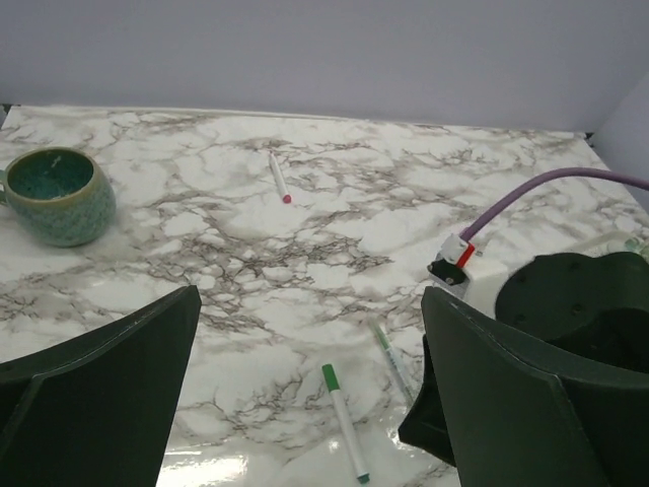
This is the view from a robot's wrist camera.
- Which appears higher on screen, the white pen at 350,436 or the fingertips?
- the fingertips
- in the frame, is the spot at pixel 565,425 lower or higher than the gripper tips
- lower
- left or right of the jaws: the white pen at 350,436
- right
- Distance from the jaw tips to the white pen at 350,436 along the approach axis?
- 0.032 meters
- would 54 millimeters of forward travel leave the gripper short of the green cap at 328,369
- yes
